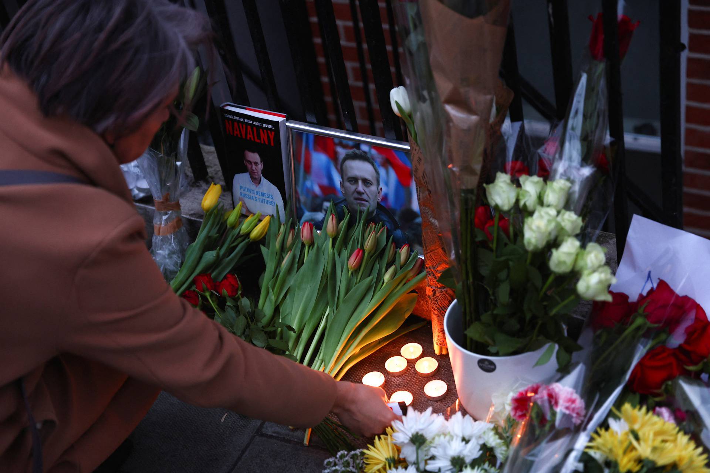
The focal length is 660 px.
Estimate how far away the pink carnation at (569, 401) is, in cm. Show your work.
Opposite edges: (549, 386), (584, 413)
Actual size ≈ 6.8 cm
Apparent size = √((584 − 549)² + (413 − 386)²) = 44 px
Distance = focal length × actual size ÷ apparent size = 660 × 6.8 ÷ 44 = 102.0 cm
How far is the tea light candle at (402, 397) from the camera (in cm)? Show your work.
Opposite edges: (391, 395), (413, 399)
Actual size ≈ 5.2 cm
Apparent size = √((413 − 391)² + (399 − 395)²) = 22 px
Distance = focal length × actual size ÷ apparent size = 660 × 5.2 ÷ 22 = 156.0 cm
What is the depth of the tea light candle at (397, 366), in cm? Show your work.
Opposite edges: (384, 365), (407, 365)
Actual size ≈ 5.6 cm
Apparent size = 407 − 384 = 23 px
Distance = focal length × actual size ÷ apparent size = 660 × 5.6 ÷ 23 = 160.7 cm
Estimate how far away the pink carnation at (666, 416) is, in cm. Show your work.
Opposite edges: (654, 409), (675, 424)
Actual size ≈ 4.1 cm
Apparent size = √((675 − 654)² + (424 − 409)²) = 26 px
Distance = focal length × actual size ÷ apparent size = 660 × 4.1 ÷ 26 = 104.1 cm
